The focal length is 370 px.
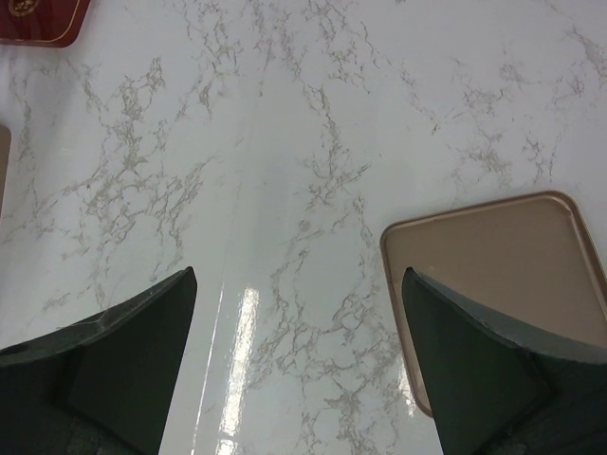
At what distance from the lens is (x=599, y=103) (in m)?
0.370

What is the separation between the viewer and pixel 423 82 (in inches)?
16.11

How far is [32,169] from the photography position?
1.582 feet

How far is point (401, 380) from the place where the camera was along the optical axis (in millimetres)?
348

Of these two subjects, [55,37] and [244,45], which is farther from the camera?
[55,37]

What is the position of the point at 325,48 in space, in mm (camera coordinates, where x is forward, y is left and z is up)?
(441, -29, 215)

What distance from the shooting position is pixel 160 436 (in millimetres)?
115

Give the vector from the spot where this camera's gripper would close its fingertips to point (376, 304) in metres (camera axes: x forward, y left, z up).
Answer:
(0.218, -0.075, -0.055)

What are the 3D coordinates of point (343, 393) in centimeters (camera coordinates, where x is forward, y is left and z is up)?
(35.4, -4.0, -15.9)

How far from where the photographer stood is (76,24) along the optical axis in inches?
20.06

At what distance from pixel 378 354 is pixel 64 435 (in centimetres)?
32.1

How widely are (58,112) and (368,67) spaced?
413mm

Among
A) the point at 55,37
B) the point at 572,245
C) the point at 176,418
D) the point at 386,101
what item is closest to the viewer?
the point at 572,245

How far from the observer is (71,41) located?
20.25 inches

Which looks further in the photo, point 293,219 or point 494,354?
point 293,219

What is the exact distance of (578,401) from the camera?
0.182ft

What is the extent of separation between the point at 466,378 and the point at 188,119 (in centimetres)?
43.9

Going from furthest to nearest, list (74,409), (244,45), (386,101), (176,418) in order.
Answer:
(244,45) → (386,101) → (176,418) → (74,409)

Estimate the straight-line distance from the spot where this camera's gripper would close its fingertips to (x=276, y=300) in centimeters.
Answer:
24.5

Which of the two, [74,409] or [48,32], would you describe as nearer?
[74,409]

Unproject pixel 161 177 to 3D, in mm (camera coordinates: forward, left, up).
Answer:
(443, 168, 61)

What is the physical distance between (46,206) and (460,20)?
1.798 feet

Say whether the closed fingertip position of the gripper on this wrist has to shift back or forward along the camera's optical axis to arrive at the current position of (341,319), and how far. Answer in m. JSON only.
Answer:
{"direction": "forward", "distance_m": 0.221}

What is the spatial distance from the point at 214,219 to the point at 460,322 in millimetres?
353

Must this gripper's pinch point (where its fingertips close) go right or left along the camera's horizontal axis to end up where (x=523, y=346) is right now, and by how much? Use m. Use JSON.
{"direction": "right", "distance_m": 0.046}

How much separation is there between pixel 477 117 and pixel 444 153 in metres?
0.053

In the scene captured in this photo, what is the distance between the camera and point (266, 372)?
37.2 centimetres
